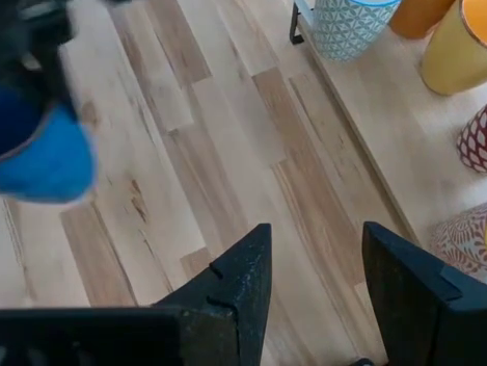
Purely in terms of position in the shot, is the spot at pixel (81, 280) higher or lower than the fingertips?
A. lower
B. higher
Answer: A.
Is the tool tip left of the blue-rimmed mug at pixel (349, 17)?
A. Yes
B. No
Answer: A.
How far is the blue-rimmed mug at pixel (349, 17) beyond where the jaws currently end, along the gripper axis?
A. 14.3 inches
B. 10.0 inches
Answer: B.
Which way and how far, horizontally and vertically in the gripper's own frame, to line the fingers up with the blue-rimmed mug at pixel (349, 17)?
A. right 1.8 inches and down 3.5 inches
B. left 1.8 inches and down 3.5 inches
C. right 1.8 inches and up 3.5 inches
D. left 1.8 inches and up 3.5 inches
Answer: C.
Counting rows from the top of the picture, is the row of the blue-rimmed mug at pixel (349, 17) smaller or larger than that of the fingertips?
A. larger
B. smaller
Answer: B.
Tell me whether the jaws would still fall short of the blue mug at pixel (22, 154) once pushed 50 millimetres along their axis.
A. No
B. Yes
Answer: B.
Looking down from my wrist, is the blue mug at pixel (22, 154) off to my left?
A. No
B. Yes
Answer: B.
